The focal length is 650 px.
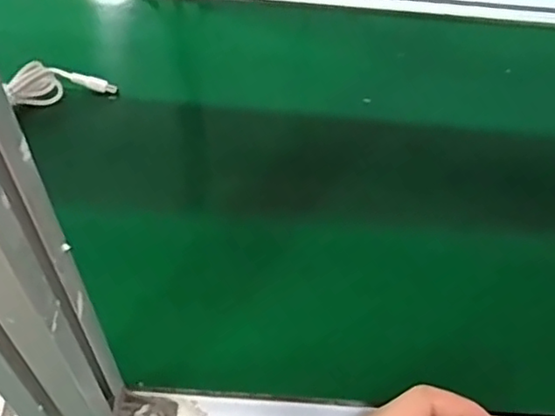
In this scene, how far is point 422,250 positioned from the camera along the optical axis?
473mm

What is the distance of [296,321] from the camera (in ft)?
1.701

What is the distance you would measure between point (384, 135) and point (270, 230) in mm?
119

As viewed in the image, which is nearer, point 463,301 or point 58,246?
point 58,246

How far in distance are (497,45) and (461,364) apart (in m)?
0.316

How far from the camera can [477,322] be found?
0.460 meters

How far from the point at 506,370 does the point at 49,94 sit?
42.2 centimetres

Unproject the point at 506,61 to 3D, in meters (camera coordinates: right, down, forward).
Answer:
(0.220, -0.140, 0.620)

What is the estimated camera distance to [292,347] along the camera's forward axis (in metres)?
0.518

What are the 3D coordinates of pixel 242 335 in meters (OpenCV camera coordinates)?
(-0.028, 0.104, 0.525)

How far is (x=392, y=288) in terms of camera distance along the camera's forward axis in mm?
490

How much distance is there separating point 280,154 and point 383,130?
0.278ft

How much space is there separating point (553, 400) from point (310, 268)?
19.9cm

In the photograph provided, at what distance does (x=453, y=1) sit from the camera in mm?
645

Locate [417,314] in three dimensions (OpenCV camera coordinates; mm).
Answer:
(106, 80, 483)

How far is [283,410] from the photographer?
40.7 centimetres

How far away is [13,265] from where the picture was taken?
211mm

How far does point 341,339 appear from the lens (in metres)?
0.509

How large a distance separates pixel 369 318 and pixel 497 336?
0.318 ft
